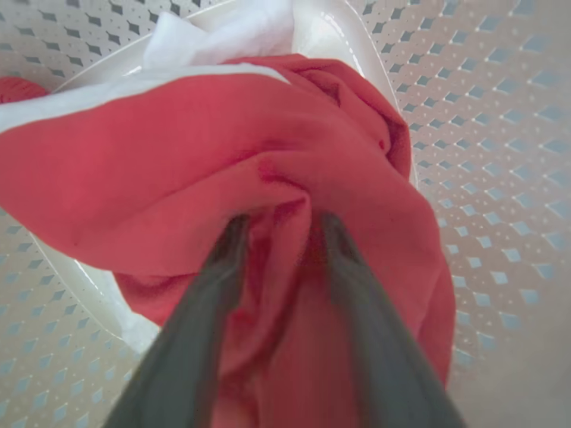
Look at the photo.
**Estimate depth: the surface at (101,292). Give it in meters. Number only.**
0.217

**Tell me the distance between the camera and the surface at (75,412). Give it in meters. Number only.**
0.166

**Looking at this photo, would you say the surface at (476,85) is nearer to the camera than the surface at (536,91)?**
no

**How far back from the lens is the surface at (32,384) (meters)? Number only.**
0.157

**I'd like the distance from the camera to the surface at (353,41). Give it in meters. Number only.**
0.190

**Find the distance between the surface at (323,50) and the camera. Give it in meters. Number only.**
0.194

**Distance, the surface at (101,292) to the surface at (75,412) (meters)? Number only.**
0.077

